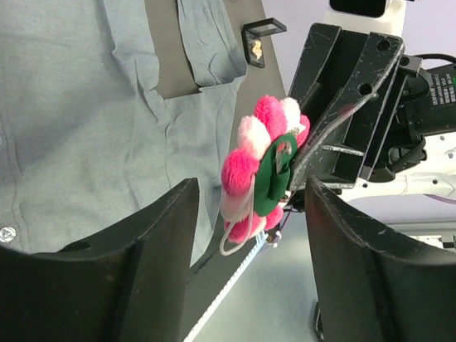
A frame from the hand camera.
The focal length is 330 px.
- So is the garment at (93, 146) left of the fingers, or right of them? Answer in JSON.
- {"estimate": "left"}
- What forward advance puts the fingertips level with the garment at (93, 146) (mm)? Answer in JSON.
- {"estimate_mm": 115}
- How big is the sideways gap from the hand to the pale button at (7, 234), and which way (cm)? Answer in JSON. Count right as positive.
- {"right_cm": -19.0}
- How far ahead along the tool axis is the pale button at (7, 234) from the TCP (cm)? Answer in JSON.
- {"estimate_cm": 2.4}
